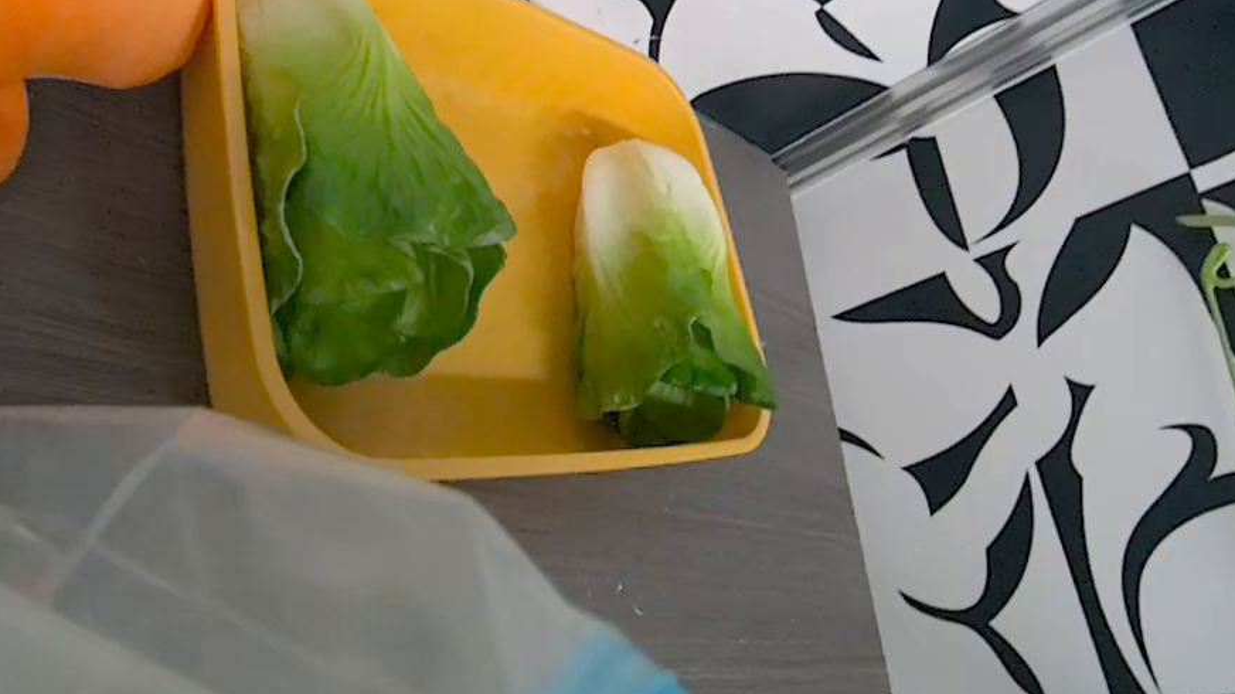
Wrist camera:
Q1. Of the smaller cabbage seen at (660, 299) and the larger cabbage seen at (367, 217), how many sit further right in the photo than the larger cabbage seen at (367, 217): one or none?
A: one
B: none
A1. A: one

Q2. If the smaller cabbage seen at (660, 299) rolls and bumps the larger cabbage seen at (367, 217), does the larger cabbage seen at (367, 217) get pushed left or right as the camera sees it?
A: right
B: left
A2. B: left

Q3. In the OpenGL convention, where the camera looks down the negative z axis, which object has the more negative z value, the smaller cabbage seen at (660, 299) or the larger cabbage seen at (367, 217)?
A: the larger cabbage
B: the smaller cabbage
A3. B: the smaller cabbage

